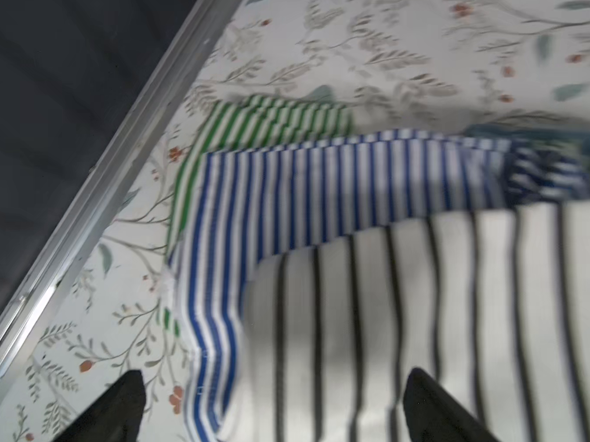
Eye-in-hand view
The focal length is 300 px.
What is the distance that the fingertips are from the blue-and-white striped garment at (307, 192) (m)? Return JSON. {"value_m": 0.107}
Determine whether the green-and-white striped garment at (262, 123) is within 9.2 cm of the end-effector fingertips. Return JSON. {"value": false}
